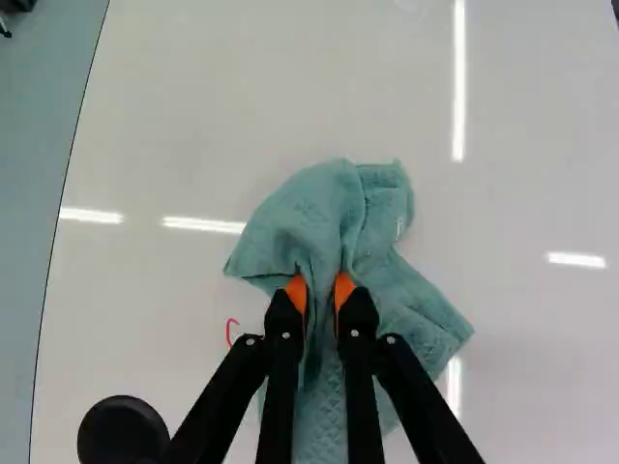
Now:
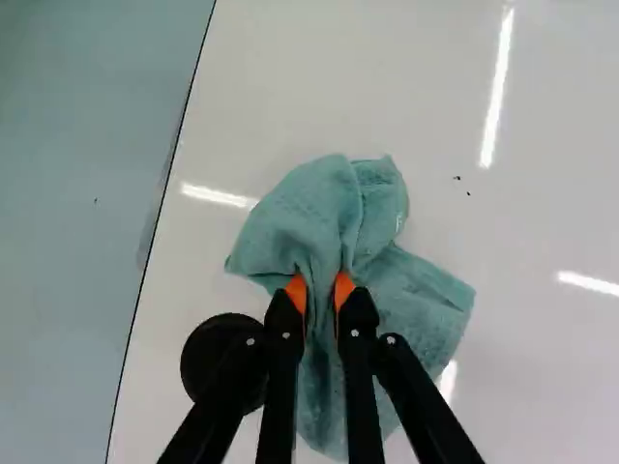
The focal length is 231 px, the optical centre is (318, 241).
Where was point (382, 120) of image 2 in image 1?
[252, 178]
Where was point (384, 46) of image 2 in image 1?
[248, 105]
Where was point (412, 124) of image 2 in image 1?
[282, 178]
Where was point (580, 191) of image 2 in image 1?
[460, 221]
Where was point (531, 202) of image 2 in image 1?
[409, 240]
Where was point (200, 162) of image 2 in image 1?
[78, 245]
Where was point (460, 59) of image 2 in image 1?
[325, 106]
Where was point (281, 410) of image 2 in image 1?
on the gripper
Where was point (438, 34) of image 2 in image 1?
[301, 84]
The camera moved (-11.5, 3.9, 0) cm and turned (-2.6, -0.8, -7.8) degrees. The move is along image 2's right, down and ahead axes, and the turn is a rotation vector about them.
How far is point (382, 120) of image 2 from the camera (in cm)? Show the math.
Same point in image 1: (252, 178)
Lens distortion: small
Without the rotation = (252, 178) rotated by (2.6, 0.8, 7.8) degrees = (265, 159)
Parallax in x = 265 - 382 = -117 px
Pixels from centre = 265 - 318 = -53 px
Depth = (focal length · move right - pixels from centre · move ahead) / parallax = (231 · (-11.5) - (-53) · 0) / (-117) = (-2656.5 - 0) / (-117) = -2656.5 / (-117) = 22.7 cm
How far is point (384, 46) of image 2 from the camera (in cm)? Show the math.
Same point in image 1: (248, 105)
Lens distortion: small
Without the rotation = (248, 105) rotated by (2.6, 0.8, 7.8) degrees = (270, 83)
Parallax in x = 270 - 384 = -114 px
Pixels from centre = 270 - 318 = -48 px
Depth = (focal length · move right - pixels from centre · move ahead) / parallax = (231 · (-11.5) - (-48) · 0) / (-114) = (-2656.5 - 0) / (-114) = -2656.5 / (-114) = 23.3 cm
